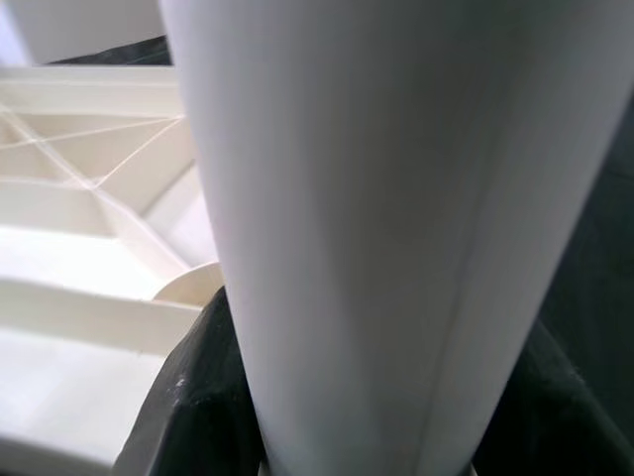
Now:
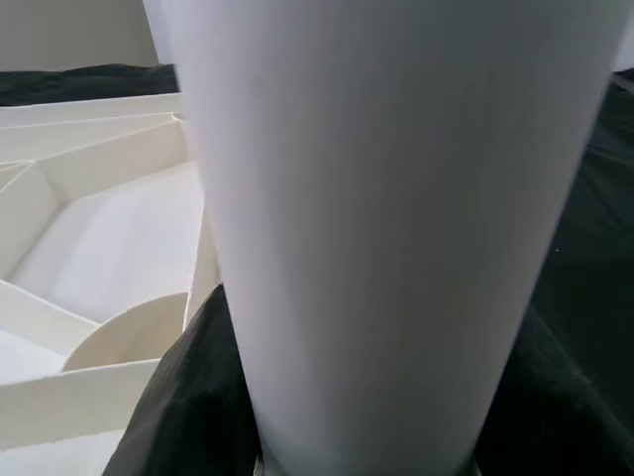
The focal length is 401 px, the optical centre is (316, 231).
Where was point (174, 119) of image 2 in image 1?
hidden
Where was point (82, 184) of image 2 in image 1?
hidden
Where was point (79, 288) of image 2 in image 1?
[186, 234]
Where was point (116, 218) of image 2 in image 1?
hidden
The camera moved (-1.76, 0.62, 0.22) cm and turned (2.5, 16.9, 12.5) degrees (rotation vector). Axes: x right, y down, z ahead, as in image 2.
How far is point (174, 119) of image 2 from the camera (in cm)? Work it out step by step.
In image 1: hidden, so can't triangulate
Estimated depth ≈ 32.3 cm
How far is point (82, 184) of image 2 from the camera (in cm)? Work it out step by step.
In image 1: hidden, so can't triangulate
Estimated depth ≈ 27.0 cm
